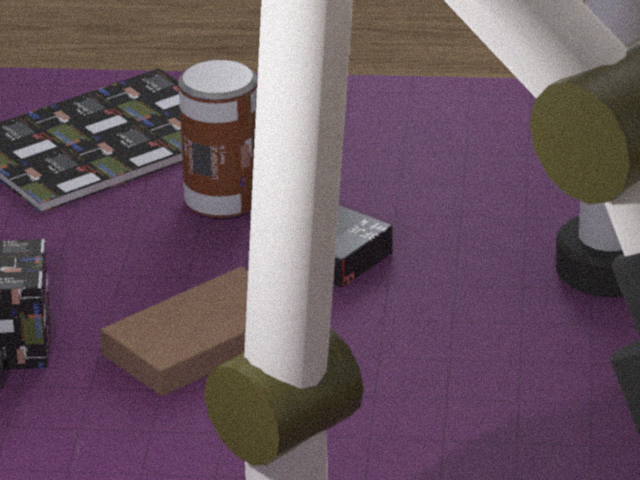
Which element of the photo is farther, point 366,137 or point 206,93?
point 366,137

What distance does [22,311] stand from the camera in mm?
2159

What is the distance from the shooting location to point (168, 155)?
2454mm

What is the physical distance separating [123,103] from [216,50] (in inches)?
67.83

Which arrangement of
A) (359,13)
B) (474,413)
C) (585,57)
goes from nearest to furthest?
(585,57)
(474,413)
(359,13)

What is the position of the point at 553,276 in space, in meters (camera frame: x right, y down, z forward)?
(0.191, 0.030, 2.289)

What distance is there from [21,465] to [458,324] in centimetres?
37.8

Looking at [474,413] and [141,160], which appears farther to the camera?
[141,160]

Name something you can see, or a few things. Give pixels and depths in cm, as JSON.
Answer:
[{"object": "box", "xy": [182, 334], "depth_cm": 218.0}]

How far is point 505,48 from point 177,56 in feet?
8.94

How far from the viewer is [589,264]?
224.5cm

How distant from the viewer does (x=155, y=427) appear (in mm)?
2115

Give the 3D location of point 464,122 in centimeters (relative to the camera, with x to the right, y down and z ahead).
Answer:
(13.0, -10.5, 251.5)

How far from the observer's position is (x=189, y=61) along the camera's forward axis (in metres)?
4.22

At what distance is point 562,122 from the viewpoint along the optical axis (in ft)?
4.98

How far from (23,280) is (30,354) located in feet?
0.20

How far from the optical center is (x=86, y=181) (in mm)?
2417

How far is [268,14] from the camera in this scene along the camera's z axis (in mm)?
1652
